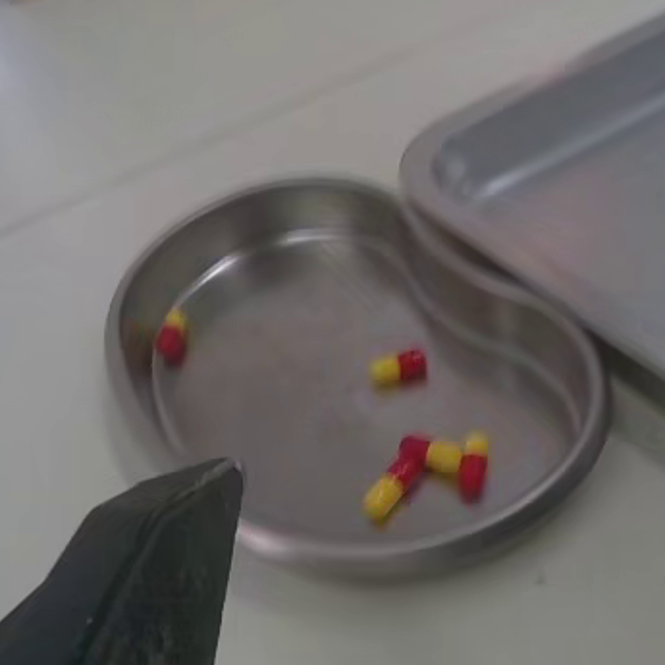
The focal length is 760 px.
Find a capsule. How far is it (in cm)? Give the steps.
Pixel: (409, 367)
Edges: (370, 372), (427, 362)
Span in pixels = √((427 - 370)² + (372 - 362)²) = 58 px
Physical span ≈ 1.8 cm
Depth = focal length · physical span / span in pixels = 760 · 1.8 / 58 = 23.6 cm
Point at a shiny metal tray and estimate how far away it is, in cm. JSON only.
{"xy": [301, 280], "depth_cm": 28.6}
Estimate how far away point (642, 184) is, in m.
0.309
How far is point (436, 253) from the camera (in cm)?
26.0
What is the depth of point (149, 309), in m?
0.256
